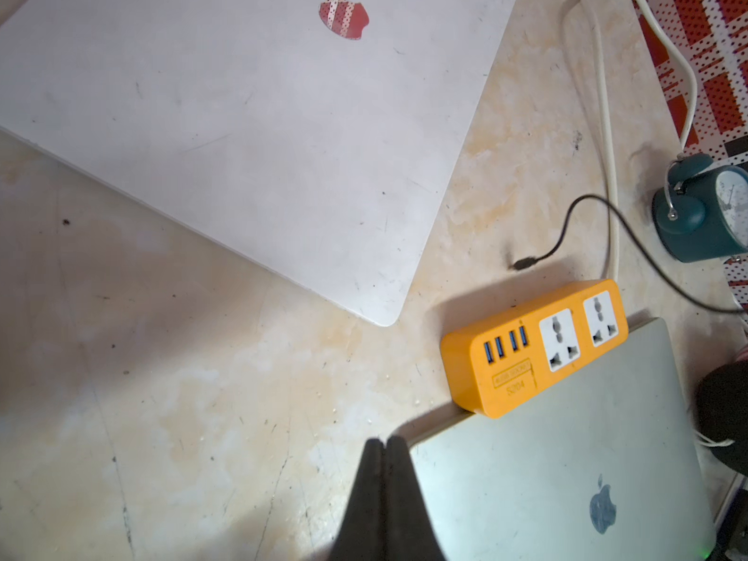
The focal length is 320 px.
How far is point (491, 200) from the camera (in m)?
0.251
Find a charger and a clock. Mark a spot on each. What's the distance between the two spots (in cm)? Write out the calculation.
Charger: pixel (515, 353), depth: about 20.3 cm
Clock: pixel (706, 203), depth: about 30.6 cm
Difference across the image: about 25.4 cm
Depth difference = 30.6 - 20.3 = 10.3 cm
Distance = sqrt(difference across the image^2 + depth difference^2) = sqrt(25.4^2 + 10.3^2) = 27.4 cm
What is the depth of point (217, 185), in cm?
15.8
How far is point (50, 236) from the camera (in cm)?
13.8
